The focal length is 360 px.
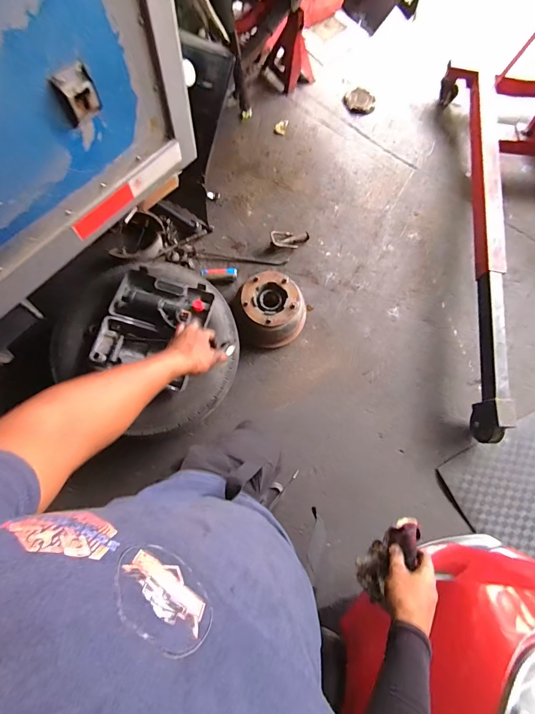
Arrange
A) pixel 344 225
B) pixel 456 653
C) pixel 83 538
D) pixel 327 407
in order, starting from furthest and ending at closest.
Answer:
pixel 344 225 > pixel 327 407 > pixel 456 653 > pixel 83 538

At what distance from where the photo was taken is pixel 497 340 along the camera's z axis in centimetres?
149.2

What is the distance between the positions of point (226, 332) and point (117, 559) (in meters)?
1.265

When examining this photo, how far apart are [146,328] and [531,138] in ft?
7.011

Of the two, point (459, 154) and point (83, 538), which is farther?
point (459, 154)

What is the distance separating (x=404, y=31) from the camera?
78.78 inches

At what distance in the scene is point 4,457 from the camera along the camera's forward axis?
0.908 ft

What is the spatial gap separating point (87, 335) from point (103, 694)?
143.1 cm

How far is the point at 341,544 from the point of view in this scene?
4.789 feet

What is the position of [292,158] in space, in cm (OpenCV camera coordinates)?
(13.9, -109.1, 196.7)

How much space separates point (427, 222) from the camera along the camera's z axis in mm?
1857

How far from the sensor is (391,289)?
5.751ft

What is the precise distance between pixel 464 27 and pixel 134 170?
2170 mm

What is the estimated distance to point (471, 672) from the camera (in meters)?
0.803

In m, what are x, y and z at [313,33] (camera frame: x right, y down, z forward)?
(0.281, -1.969, 2.179)

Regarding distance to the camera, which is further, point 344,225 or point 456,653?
point 344,225

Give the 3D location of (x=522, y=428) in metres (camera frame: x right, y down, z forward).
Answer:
(1.145, 0.322, 1.607)

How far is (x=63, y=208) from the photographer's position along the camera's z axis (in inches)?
27.16

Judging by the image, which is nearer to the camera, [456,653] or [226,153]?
[456,653]

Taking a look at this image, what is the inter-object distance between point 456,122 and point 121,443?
246.3cm

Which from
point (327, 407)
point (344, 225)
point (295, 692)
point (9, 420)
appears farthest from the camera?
point (344, 225)

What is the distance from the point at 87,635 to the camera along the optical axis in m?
0.174

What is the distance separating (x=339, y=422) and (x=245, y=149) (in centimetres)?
147.7
